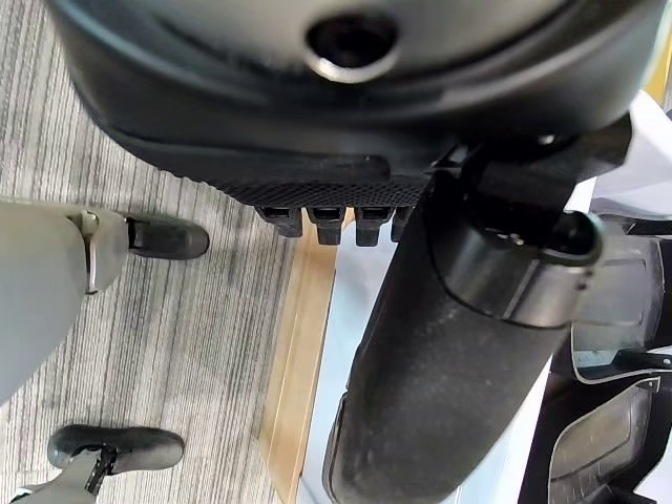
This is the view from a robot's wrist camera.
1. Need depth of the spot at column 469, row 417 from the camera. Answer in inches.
about 3.2 in
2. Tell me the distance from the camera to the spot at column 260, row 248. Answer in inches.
about 22.0 in
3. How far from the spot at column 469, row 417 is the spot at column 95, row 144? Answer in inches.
about 23.3 in
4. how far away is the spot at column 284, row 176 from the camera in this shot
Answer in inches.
about 2.8 in
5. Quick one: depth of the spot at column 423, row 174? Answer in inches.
about 3.0 in
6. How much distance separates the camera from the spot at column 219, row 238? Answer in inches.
about 21.0 in
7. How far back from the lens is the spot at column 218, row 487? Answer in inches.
about 23.4 in
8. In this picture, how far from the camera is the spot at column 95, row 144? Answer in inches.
about 18.1 in
